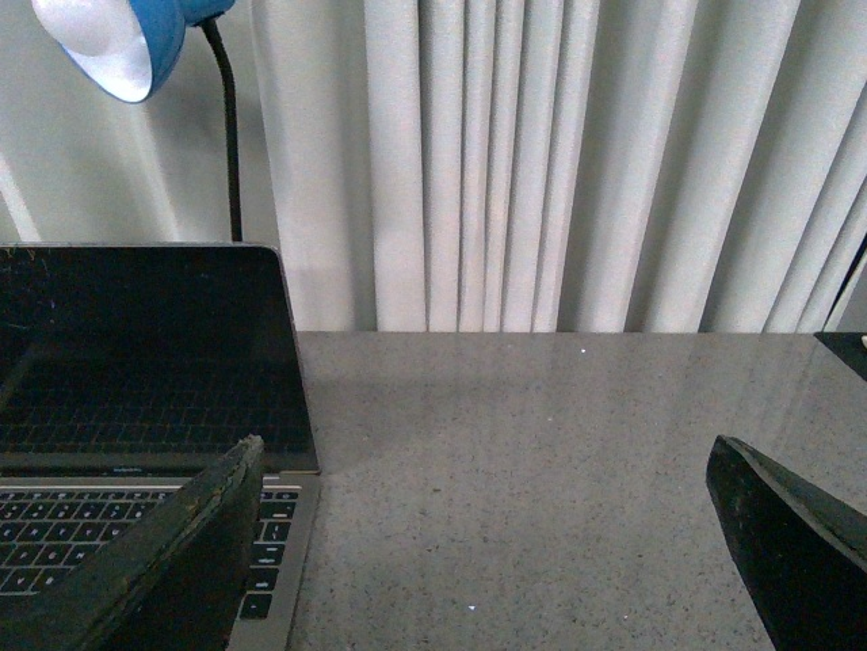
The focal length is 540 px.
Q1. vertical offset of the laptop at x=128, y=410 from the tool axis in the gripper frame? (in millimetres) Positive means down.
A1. 172

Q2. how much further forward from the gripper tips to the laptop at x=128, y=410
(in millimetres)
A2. 230

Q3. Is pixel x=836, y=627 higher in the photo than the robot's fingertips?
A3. no

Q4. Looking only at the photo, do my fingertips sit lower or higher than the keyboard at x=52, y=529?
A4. higher

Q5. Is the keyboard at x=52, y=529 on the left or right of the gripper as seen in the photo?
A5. left

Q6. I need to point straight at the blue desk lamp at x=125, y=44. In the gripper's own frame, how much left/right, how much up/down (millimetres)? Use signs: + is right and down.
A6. [-208, -58]

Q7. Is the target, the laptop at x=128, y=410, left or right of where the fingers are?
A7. left

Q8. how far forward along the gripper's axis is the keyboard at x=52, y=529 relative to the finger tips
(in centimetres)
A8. 18.5

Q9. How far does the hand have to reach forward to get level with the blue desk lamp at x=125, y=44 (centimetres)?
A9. 31.4

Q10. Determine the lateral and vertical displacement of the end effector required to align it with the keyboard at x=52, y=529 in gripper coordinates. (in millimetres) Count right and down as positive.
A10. [-284, 246]

